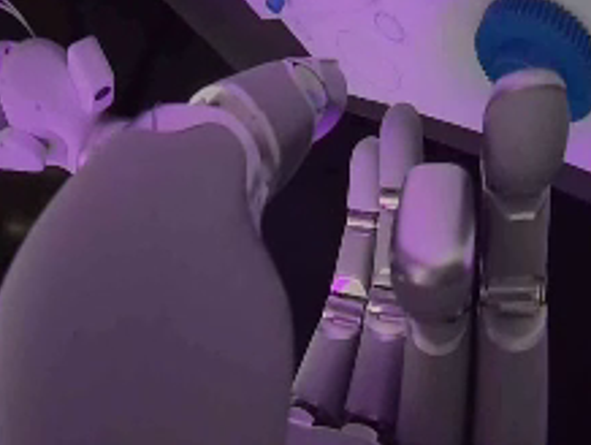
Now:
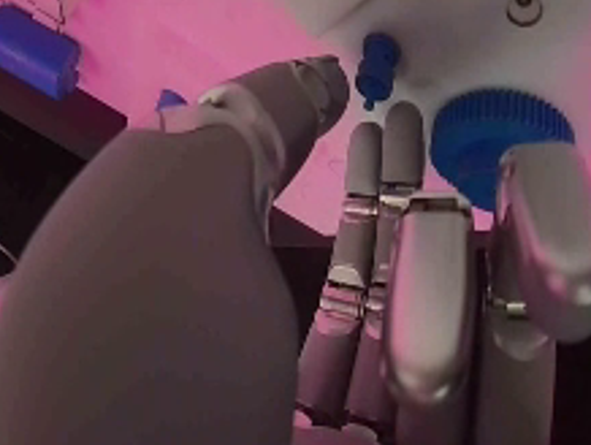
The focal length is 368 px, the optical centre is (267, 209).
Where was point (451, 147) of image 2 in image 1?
[497, 37]
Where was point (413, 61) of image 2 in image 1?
out of view
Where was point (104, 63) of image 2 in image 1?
out of view
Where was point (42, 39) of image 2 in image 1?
out of view
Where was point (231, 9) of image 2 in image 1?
out of view
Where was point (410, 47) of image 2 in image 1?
out of view
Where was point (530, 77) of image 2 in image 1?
[581, 1]
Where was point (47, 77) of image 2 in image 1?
out of view
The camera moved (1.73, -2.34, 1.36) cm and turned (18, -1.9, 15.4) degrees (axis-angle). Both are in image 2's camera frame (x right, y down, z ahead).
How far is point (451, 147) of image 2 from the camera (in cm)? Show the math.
Match in image 1: (497, 37)
Lens distortion: too large to triangulate
Depth by eye ≈ 13.4 cm
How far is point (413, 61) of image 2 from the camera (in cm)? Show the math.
Match in image 1: out of view, so can't triangulate
Depth by eye ≈ 12.3 cm
